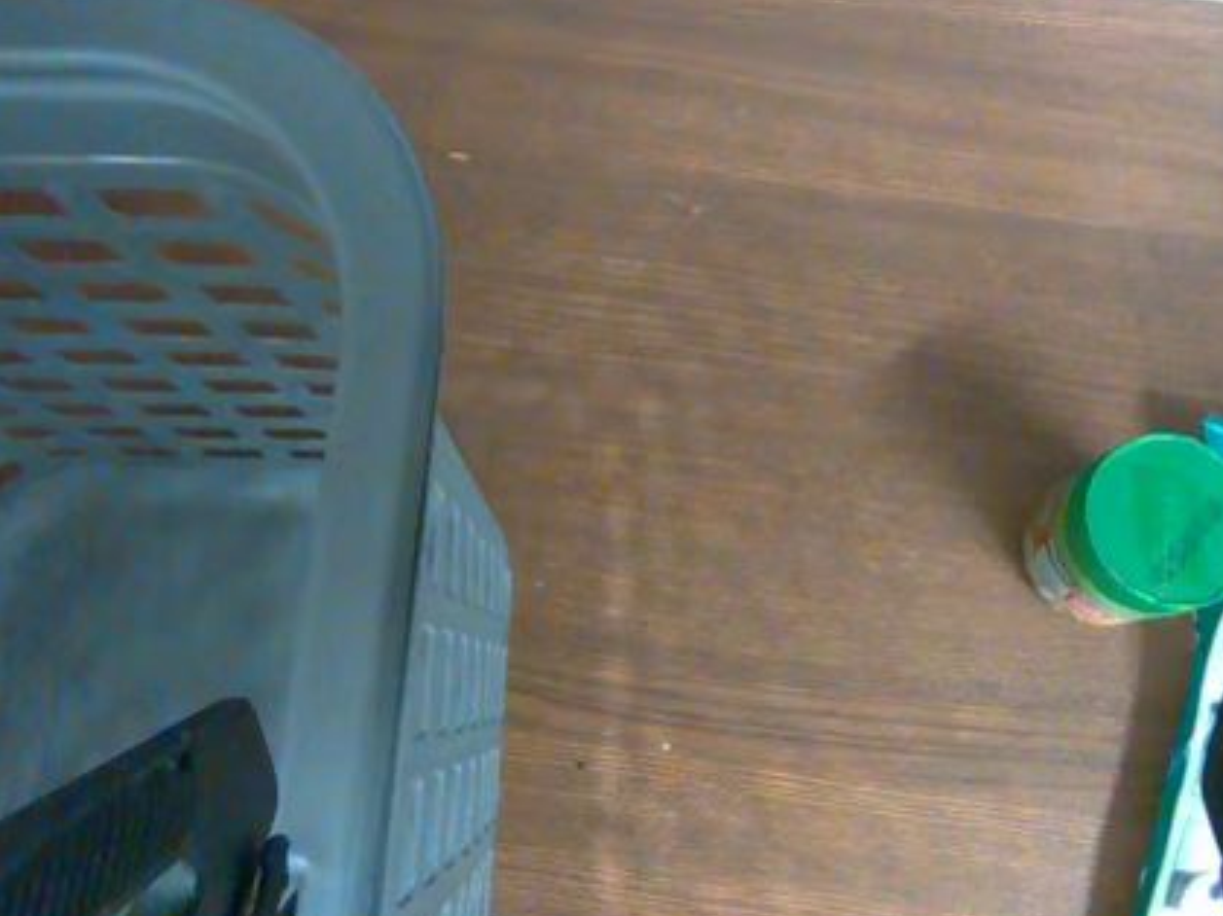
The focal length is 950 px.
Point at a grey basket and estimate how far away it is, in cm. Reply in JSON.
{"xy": [147, 511], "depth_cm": 41.4}
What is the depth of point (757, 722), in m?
0.411
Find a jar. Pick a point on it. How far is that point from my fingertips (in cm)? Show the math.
Where the fingertips would meet: pixel (735, 748), depth ≈ 9.5 cm
Jar: pixel (1145, 526), depth ≈ 35.5 cm
Forward = object depth − fingertip depth = 35.5 − 9.5 = 26.0 cm
Right of the fingertips ≈ 15.1 cm
Down from the fingertips ≈ 0.9 cm
Distance = √(forward² + right² + down²) = √(26.0² + 15.1² + 0.9²) = 30.1 cm
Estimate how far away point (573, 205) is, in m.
0.483
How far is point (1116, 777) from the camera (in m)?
0.406
